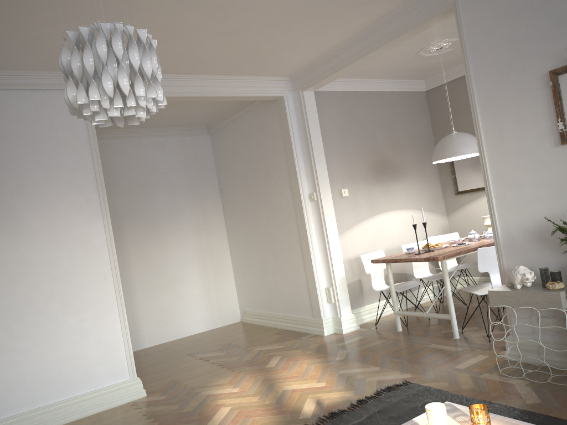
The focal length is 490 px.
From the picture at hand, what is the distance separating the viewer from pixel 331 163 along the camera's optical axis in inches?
219

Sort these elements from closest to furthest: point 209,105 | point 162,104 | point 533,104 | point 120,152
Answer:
point 162,104 < point 533,104 < point 209,105 < point 120,152

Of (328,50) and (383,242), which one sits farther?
(383,242)

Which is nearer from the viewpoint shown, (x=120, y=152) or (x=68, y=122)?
(x=68, y=122)

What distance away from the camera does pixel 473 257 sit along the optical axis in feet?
20.5

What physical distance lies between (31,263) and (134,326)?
2.50 meters

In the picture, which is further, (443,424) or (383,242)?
(383,242)

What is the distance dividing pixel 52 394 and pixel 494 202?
3.66 meters

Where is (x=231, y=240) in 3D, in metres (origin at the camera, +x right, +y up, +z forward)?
(-0.73, -0.28, 6.87)

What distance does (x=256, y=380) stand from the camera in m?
4.10

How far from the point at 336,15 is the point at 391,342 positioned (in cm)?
288

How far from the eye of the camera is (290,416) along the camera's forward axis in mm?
3212

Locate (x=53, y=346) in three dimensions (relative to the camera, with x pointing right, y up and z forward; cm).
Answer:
(-182, -100, 389)

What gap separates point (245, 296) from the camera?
675 centimetres

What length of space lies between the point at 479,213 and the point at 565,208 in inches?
119

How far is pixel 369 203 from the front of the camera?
580 centimetres

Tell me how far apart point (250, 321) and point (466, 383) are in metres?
3.78

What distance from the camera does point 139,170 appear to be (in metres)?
6.39

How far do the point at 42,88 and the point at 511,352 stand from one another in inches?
164

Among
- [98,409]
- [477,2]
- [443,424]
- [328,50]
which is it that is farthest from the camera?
[328,50]

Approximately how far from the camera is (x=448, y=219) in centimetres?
649

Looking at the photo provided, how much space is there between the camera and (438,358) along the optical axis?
3.86 m

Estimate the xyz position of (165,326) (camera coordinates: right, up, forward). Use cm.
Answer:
(-153, -138, 637)
